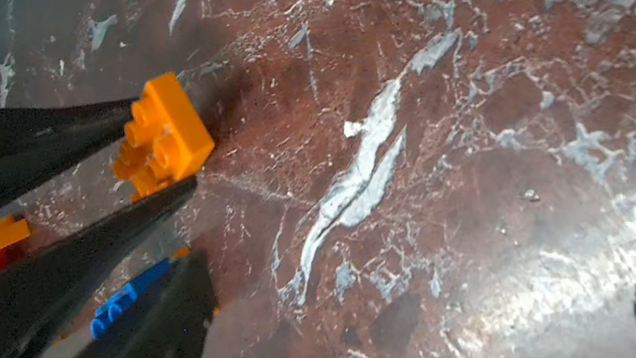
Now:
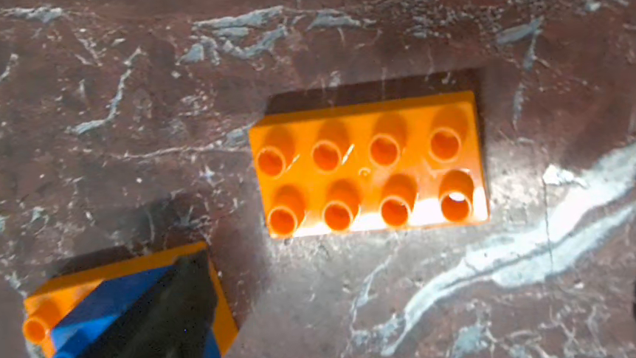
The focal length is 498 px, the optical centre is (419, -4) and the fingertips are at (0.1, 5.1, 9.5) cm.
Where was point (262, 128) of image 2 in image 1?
[197, 156]
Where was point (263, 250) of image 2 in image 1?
[216, 242]
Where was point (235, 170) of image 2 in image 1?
[190, 189]
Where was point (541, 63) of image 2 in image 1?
[316, 52]
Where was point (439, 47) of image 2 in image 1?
[263, 64]
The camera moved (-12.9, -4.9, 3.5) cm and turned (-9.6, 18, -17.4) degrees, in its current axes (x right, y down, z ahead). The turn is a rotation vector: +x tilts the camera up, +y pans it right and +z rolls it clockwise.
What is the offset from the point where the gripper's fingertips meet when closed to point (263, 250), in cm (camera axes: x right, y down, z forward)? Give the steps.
In image 1: (216, 242)
Lens distortion: small
With the camera's turn undone = (216, 242) rotated by (9.6, -18, 17.4) degrees = (-47, 81)
Parallax in x = -47 - 263 = -310 px
Pixels from centre = -47 - 419 = -466 px
Depth = (focal length * move right - pixels from centre * move ahead) / parallax = (498 * (-12.9) - (-466) * 3.5) / (-310) = (-6424.2 - (-1631)) / (-310) = -4793.2 / (-310) = 15.5 cm
Right of the camera: about -4.9 cm
Down from the camera: about 7.4 cm
Offset = (right, down, depth) - fingertips = (-4.9, 7.4, 15.5) - (0.1, 5.1, 9.5) = (-5.0, 2.3, 6.0) cm
Between the fingers? no
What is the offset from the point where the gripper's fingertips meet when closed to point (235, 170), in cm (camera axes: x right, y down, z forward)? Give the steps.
In image 1: (190, 189)
Lens distortion: small
With the camera's turn undone = (190, 189) rotated by (9.6, -18, 17.4) degrees = (-71, 16)
Parallax in x = -71 - 235 = -306 px
Pixels from centre = -71 - 419 = -490 px
Depth = (focal length * move right - pixels from centre * move ahead) / parallax = (498 * (-12.9) - (-490) * 3.5) / (-306) = (-6424.2 - (-1715)) / (-306) = -4709.2 / (-306) = 15.4 cm
Right of the camera: about -5.7 cm
Down from the camera: about 5.0 cm
Offset = (right, down, depth) - fingertips = (-5.7, 5.0, 15.4) - (0.1, 5.1, 9.5) = (-5.8, -0.1, 5.9) cm
Between the fingers? no
